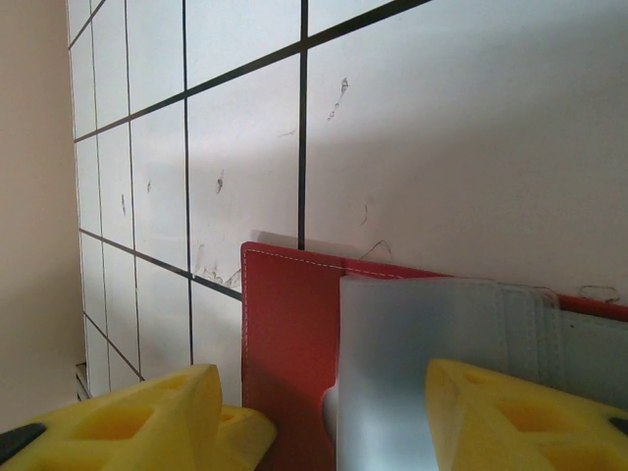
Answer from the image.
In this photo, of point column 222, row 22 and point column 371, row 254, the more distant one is point column 222, row 22.
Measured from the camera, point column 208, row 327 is 0.207 m away.
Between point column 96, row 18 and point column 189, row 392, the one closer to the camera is point column 189, row 392.
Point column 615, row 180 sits 0.072 m from the camera.
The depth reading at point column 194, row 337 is 0.223 m.
